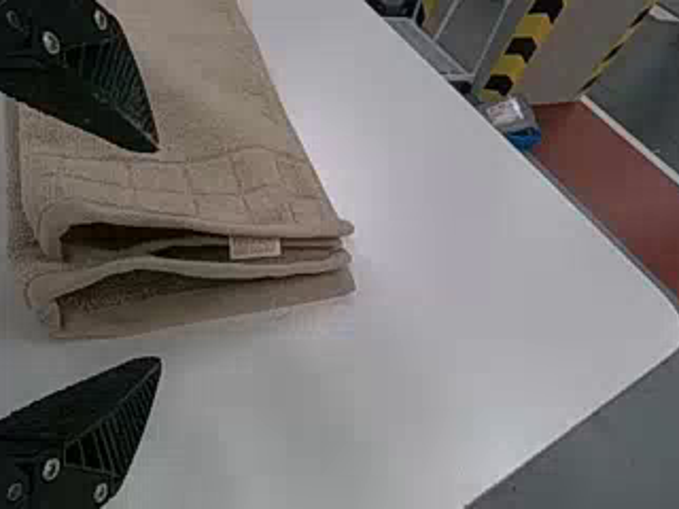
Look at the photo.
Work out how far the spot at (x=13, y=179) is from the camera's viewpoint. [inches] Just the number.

9.5

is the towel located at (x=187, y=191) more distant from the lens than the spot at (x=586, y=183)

No.

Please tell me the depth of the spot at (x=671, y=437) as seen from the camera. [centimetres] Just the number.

131.4

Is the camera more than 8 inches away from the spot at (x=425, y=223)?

Yes.

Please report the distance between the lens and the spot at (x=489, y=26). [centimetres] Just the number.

214.9

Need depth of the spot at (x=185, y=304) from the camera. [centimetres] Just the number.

23.2

